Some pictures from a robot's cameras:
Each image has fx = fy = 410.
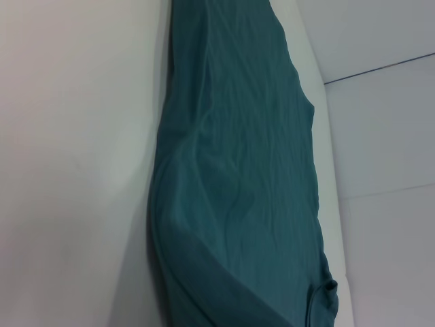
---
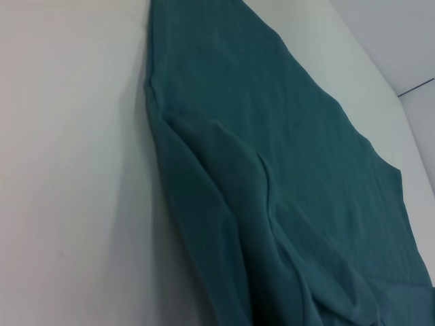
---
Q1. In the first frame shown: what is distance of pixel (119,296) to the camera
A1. 203 mm, roughly.

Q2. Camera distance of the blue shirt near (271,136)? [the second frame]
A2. That's 387 mm.

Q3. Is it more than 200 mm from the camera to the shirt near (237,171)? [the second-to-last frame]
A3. Yes.

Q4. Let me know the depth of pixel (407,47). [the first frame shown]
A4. Around 1099 mm.

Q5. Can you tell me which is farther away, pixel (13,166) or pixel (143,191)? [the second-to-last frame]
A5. The more distant is pixel (143,191).

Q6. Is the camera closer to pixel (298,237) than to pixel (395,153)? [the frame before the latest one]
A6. Yes.

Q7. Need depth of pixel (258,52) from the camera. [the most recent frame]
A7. Looks like 447 mm.

